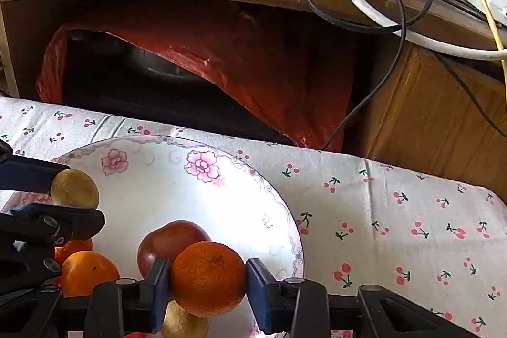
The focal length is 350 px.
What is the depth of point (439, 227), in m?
0.223
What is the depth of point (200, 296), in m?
0.119
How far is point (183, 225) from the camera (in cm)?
18.0
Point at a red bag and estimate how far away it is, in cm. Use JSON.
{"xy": [284, 64], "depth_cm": 34.9}
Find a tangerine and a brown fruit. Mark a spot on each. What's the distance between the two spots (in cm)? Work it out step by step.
Tangerine: at (207, 275), depth ≈ 12.0 cm
Brown fruit: at (167, 240), depth ≈ 17.3 cm
Gap across the image ≈ 2.0 cm
Depth gap = 17.3 − 12.0 = 5.3 cm
Distance = √(gap across the image² + depth gap²) = √(2.0² + 5.3²) = 5.7 cm
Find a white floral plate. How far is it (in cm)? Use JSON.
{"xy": [151, 180], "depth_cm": 23.9}
